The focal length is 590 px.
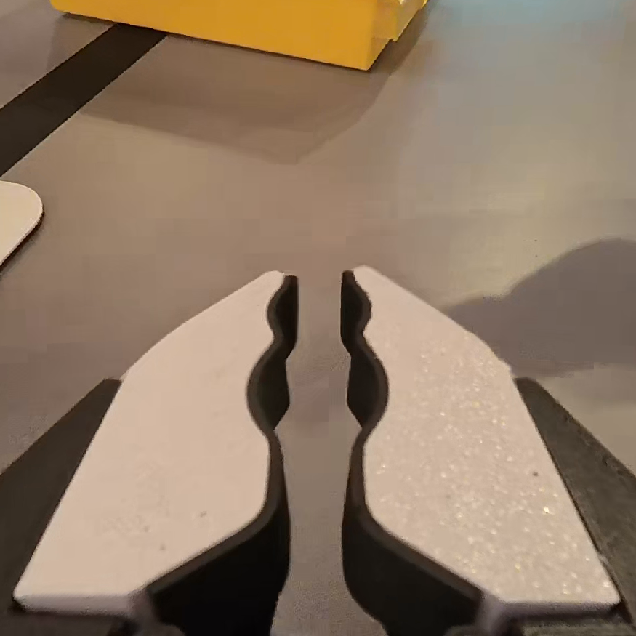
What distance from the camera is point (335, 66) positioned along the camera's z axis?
42.0 cm

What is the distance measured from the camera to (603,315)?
263 millimetres

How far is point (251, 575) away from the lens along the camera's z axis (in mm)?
70

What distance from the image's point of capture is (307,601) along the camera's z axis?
18.1 cm

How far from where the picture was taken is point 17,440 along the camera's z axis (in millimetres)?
217

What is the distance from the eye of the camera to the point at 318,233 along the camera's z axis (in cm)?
29.8

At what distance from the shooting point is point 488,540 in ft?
0.225

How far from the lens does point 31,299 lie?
265 mm
